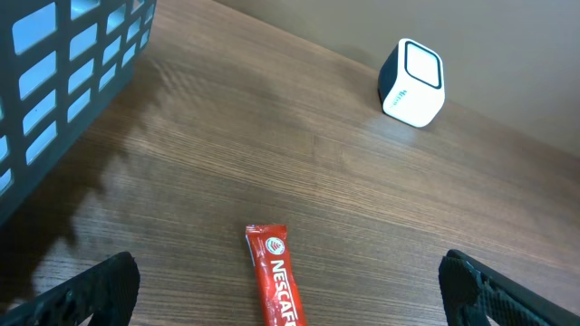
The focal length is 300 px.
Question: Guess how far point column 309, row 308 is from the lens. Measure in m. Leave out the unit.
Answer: 0.211

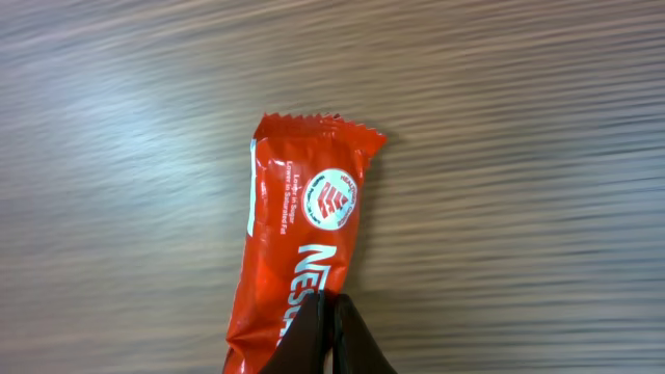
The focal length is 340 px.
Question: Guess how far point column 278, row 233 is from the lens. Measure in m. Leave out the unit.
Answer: 0.087

